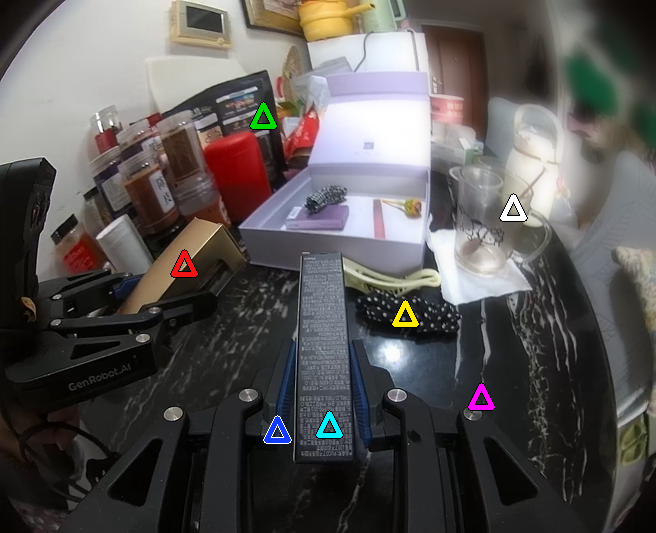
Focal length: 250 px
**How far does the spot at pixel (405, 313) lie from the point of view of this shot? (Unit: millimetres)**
213 millimeters

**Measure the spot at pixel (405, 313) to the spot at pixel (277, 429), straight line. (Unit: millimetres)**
171 millimeters

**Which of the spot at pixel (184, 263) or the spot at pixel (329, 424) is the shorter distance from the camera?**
The spot at pixel (329, 424)

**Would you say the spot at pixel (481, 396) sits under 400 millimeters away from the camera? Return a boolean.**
True

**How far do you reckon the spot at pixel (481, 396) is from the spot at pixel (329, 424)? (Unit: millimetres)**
152 millimeters

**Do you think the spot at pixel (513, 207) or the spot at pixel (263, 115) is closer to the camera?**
The spot at pixel (513, 207)

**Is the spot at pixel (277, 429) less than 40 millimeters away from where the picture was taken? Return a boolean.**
False

